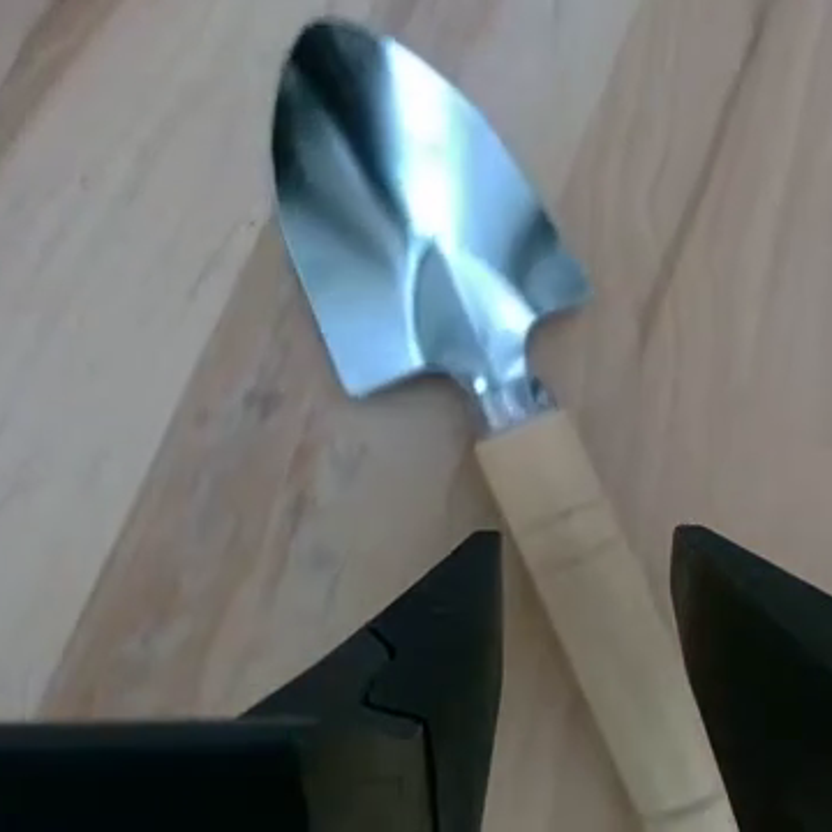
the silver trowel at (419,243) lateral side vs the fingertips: left
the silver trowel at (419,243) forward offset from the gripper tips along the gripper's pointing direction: 4.0 centimeters
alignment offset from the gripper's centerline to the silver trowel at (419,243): left by 2.7 centimeters, then up by 4.0 centimeters
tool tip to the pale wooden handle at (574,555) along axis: 1.6 centimeters
